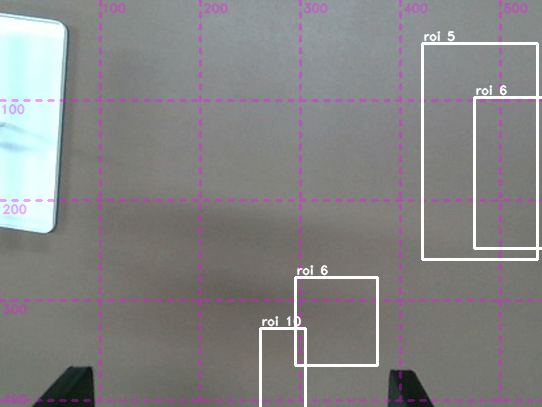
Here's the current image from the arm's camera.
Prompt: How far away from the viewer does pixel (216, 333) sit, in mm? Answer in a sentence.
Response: Seen from the camera, pixel (216, 333) lies at a depth of 607 millimetres.

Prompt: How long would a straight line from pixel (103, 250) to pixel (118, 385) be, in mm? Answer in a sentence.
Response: Pixel (103, 250) and pixel (118, 385) are 176 millimetres apart.

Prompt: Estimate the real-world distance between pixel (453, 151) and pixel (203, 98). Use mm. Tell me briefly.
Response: Straight-line distance, pixel (453, 151) to pixel (203, 98): 283 millimetres.

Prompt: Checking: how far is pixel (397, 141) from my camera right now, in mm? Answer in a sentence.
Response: Pixel (397, 141) appears at a camera distance of 550 millimetres.

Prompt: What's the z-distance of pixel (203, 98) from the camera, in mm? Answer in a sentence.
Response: From the lens, pixel (203, 98) is about 551 millimetres away.

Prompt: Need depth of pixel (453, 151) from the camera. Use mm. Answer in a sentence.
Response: In camera coordinates, pixel (453, 151) has a depth of 549 millimetres.

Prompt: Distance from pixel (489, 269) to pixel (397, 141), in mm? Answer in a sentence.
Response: From pixel (397, 141) to pixel (489, 269) it is 186 millimetres.

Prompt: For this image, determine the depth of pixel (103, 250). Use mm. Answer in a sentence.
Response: The distance from the camera to pixel (103, 250) is 593 millimetres.

